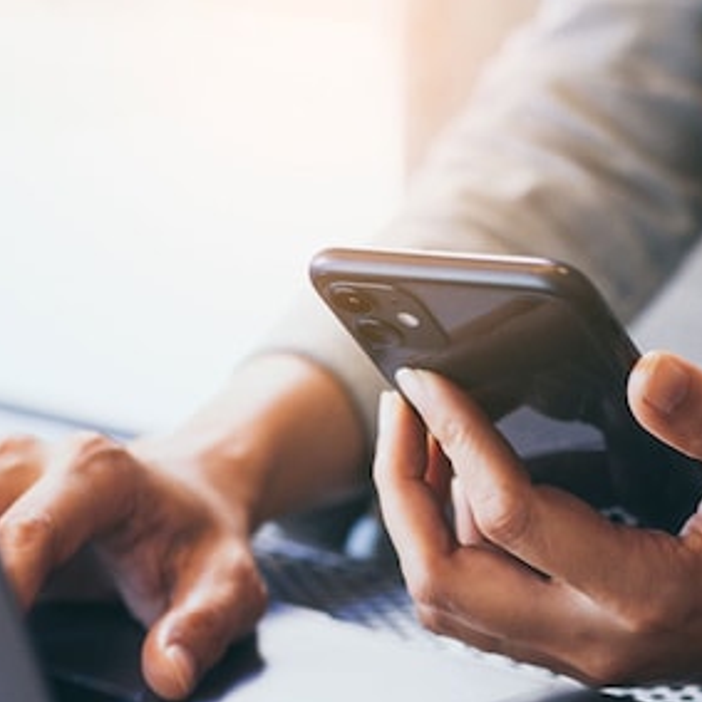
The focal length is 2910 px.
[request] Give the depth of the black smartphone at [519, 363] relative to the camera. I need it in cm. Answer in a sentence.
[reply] The black smartphone at [519, 363] sits 69.8 cm from the camera.
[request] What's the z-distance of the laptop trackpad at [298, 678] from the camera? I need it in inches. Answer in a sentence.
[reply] From the viewpoint of this photo, the laptop trackpad at [298, 678] is 30.6 in away.
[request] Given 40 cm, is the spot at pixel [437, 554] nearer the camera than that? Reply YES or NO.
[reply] NO
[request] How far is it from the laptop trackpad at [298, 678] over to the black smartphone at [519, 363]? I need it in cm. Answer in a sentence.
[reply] The segment joining the laptop trackpad at [298, 678] and the black smartphone at [519, 363] has a length of 12.7 cm.
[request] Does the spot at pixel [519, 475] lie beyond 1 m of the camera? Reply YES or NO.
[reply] NO
